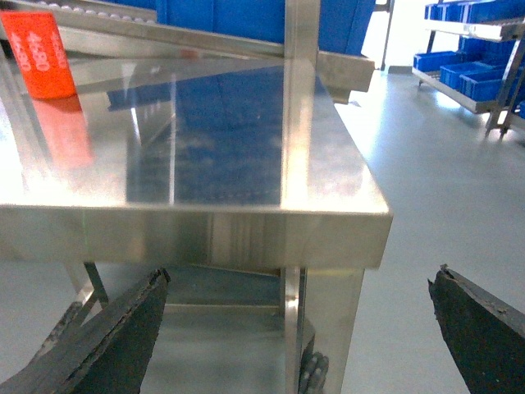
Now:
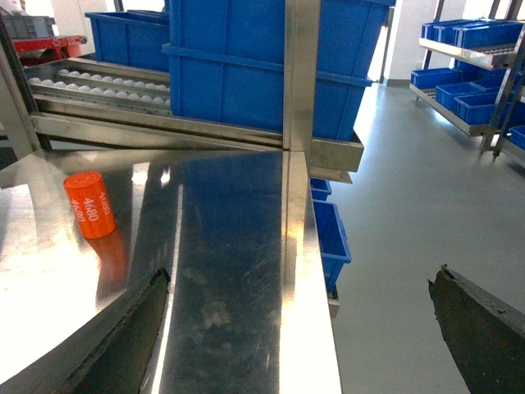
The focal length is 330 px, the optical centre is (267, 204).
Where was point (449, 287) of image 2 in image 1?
on the gripper
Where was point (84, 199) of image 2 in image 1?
[28, 34]
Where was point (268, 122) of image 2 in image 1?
[268, 34]
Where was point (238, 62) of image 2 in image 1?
out of view
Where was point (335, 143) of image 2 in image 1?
[343, 56]
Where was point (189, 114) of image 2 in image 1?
[178, 26]
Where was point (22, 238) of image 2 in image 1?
out of view
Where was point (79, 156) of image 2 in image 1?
hidden
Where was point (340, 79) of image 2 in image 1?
out of view
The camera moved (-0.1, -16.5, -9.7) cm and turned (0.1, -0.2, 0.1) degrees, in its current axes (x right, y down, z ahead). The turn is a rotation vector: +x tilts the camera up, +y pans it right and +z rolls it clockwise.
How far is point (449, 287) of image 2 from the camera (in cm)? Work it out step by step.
Match in image 1: it moves with the camera, so can't triangulate
Estimated depth ≈ 8.9 cm
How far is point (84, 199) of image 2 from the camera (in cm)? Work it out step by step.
Match in image 1: (28, 34)
Lens distortion: small
Without the rotation = (28, 34) rotated by (-0.1, 0.2, -0.1) degrees = (30, 36)
Disparity in y = 36 - 199 = -163 px
Pixels from centre = 36 - 204 = -168 px
Depth = (focal length * move down - pixels from centre * move ahead) / disparity = (330 * (-16.5) - (-168) * (-9.7)) / (-163) = (-5445 - 1629.6) / (-163) = -7074.6 / (-163) = 43.4 cm
